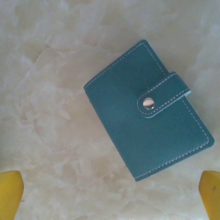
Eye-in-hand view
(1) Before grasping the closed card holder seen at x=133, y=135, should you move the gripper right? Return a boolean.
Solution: true
